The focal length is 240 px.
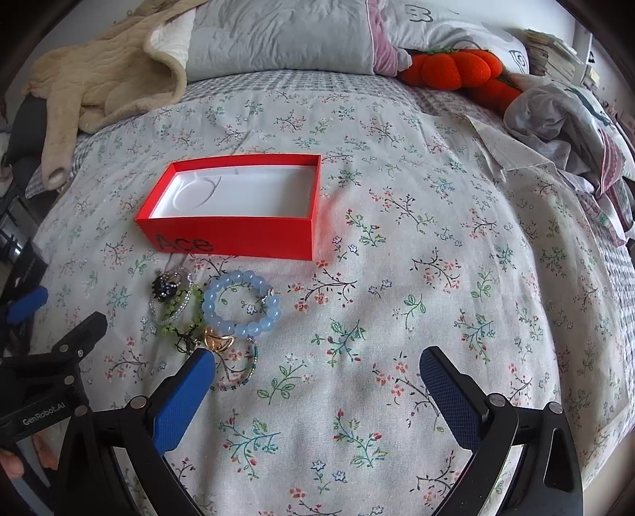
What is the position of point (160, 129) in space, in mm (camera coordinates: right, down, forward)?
(-342, -325, 376)

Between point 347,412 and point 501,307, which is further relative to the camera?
point 501,307

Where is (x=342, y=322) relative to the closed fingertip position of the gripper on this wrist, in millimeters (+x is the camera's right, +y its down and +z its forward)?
(19, 0, 72)

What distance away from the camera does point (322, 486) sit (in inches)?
5.14

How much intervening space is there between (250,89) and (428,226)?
460 millimetres

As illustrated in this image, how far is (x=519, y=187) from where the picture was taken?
0.954 ft

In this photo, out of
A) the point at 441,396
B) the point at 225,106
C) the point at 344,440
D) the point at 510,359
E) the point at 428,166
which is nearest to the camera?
the point at 441,396

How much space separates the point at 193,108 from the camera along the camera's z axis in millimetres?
371

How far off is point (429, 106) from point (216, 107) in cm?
50.5

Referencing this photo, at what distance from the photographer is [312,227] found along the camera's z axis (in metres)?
0.188

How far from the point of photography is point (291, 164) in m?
0.233

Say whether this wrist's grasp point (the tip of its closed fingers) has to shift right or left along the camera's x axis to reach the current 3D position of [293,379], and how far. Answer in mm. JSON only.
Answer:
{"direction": "left", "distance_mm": 20}

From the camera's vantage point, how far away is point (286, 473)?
13.5 centimetres

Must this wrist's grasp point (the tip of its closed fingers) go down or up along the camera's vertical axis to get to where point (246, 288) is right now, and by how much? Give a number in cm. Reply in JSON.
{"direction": "up", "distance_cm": 2.8}

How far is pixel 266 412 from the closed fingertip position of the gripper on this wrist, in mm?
75

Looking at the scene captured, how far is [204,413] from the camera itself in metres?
0.155

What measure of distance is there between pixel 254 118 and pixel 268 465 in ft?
1.636

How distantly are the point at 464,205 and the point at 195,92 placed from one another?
0.642m

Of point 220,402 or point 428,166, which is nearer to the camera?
point 220,402

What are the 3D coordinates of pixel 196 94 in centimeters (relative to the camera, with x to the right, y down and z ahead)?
(-29.5, -44.8, 41.0)

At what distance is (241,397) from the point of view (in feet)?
0.537

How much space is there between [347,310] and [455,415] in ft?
0.469

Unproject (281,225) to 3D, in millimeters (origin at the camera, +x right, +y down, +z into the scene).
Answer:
(-29, -42, 187)

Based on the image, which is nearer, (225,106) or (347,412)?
(347,412)

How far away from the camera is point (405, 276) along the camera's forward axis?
22.2cm

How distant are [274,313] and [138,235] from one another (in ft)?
0.711

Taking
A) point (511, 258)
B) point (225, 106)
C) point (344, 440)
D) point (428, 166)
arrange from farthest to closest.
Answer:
point (225, 106)
point (428, 166)
point (511, 258)
point (344, 440)
